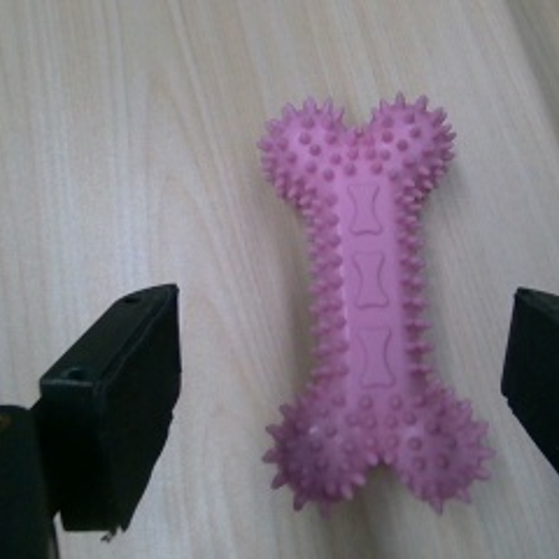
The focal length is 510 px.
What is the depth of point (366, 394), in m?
0.129
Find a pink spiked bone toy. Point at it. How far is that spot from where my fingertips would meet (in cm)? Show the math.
Where the fingertips would meet: at (332, 308), depth ~ 11.2 cm
Pink spiked bone toy: at (373, 413), depth ~ 12.8 cm
Ahead = object depth - fingertip depth = 12.8 - 11.2 = 1.6 cm
Right of the fingertips ~ 1.2 cm
Down from the fingertips ~ 2.7 cm
Distance = sqrt(ahead**2 + right**2 + down**2) = sqrt(1.6**2 + 1.2**2 + 2.7**2) = 3.4 cm
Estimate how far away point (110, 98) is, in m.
0.187
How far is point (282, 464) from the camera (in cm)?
13.0
